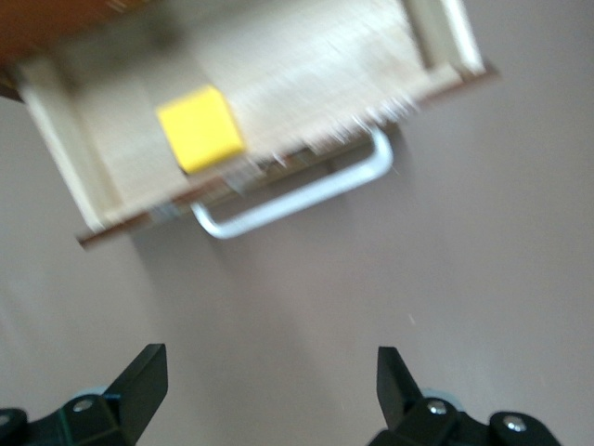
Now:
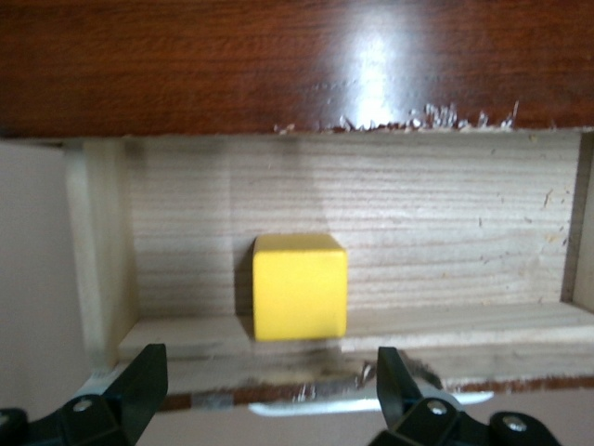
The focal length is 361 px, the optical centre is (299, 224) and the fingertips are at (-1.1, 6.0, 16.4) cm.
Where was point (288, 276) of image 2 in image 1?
[185, 119]
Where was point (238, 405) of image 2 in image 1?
[182, 208]
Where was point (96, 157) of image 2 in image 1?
[39, 83]
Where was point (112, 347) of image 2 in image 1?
[101, 213]
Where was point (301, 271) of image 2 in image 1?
[192, 112]
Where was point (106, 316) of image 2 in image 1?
[90, 194]
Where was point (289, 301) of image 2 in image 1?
[192, 135]
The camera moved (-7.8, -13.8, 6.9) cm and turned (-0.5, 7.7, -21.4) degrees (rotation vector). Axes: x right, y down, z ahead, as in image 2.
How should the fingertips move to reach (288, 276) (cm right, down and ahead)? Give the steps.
Same point in image 1: (185, 119)
Lens distortion: small
With the camera's turn undone = (185, 119) rotated by (0.5, -7.7, 21.4) degrees = (180, 66)
Disparity in y = 66 - 276 = -210 px
Pixels from centre = 66 - 224 = -158 px
Depth = (focal length * move down - pixels from centre * move ahead) / disparity = (361 * (-13.8) - (-158) * 6.9) / (-210) = (-4981.8 - (-1090.2)) / (-210) = -3891.6 / (-210) = 18.5 cm
Right of the camera = (x - centre x) * depth / focal length = (288 - 299) * 18.5 / 361 = -0.6 cm
Down from the camera = (y - centre y) * depth / focal length = (276 - 224) * 18.5 / 361 = 2.7 cm
From the fingertips = (right, down, depth) - fingertips = (-0.6, 2.7, 18.5) - (-1.1, 6.0, 16.4) = (0.5, -3.3, 2.1) cm
Between the fingers? no
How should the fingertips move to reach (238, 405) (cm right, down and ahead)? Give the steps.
Same point in image 1: (182, 208)
Lens distortion: small
With the camera's turn undone = (182, 208) rotated by (0.5, -7.7, 21.4) degrees = (142, 151)
Disparity in y = 151 - 405 = -254 px
Pixels from centre = 151 - 224 = -73 px
Depth = (focal length * move down - pixels from centre * move ahead) / disparity = (361 * (-13.8) - (-73) * 6.9) / (-254) = (-4981.8 - (-503.7)) / (-254) = -4478.1 / (-254) = 17.6 cm
Right of the camera = (x - centre x) * depth / focal length = (238 - 299) * 17.6 / 361 = -3.0 cm
Down from the camera = (y - centre y) * depth / focal length = (405 - 224) * 17.6 / 361 = 8.8 cm
From the fingertips = (right, down, depth) - fingertips = (-3.0, 8.8, 17.6) - (-1.1, 6.0, 16.4) = (-1.9, 2.8, 1.2) cm
Between the fingers? no
